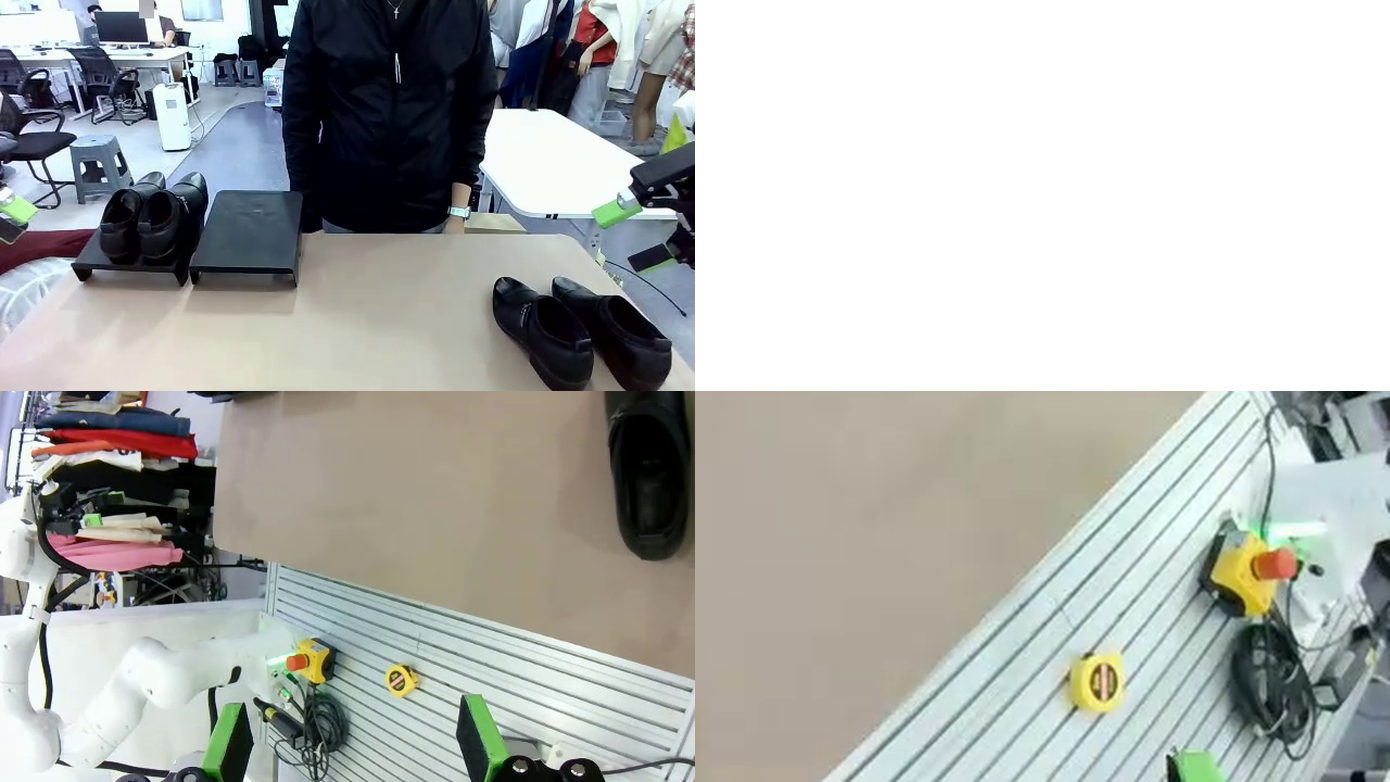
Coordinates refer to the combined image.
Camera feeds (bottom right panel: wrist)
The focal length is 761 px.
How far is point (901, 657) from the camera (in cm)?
49.6
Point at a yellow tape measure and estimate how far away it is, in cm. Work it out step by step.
Pixel: (1097, 682)
Edge pixels: (1096, 653), (1096, 711)
Apparent size = 711 - 653 = 58 px
True size ~ 5.8 cm
Depth = focal length * true size / apparent size = 761 * 5.8 / 58 = 76.1 cm
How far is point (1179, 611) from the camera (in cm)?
85.6
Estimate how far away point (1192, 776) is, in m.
0.13
